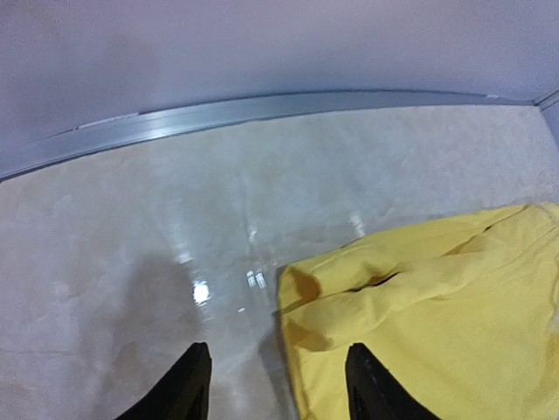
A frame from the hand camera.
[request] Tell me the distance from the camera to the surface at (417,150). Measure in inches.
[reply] 9.5
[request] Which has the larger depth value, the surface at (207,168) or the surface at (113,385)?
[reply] surface at (207,168)
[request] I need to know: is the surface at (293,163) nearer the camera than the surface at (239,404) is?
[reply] no
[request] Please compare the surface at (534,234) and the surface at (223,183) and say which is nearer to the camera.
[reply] surface at (223,183)
